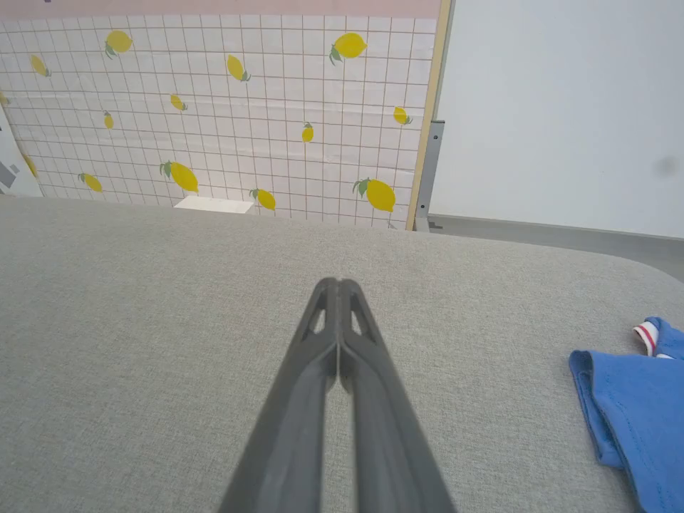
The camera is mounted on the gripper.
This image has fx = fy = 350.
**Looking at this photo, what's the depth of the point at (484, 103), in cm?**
Maybe 84.3cm.

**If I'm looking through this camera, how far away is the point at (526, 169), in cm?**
Estimated at 91.7cm.

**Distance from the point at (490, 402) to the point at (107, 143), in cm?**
About 109.2cm, straight-line.

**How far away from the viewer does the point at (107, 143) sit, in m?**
It's roughly 0.924m from the lens.

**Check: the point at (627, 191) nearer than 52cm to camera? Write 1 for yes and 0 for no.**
0

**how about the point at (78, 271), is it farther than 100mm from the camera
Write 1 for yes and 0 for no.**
1

